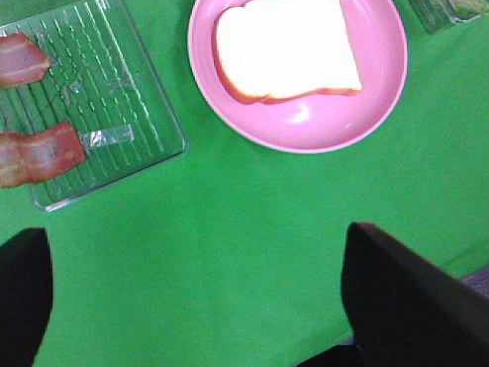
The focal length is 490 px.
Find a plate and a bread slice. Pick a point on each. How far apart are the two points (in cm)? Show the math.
Plate: at (320, 123), depth ≈ 46.9 cm
Bread slice: at (282, 45), depth ≈ 45.6 cm
Gap in the image plane ≈ 8.2 cm
Depth gap = 46.9 - 45.6 = 1.3 cm
Total distance = √(gap in the image plane² + depth gap²) = √(8.2² + 1.3²) = 8.3 cm
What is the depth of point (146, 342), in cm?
42.0
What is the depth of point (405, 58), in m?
0.47
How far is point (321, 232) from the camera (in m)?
0.46
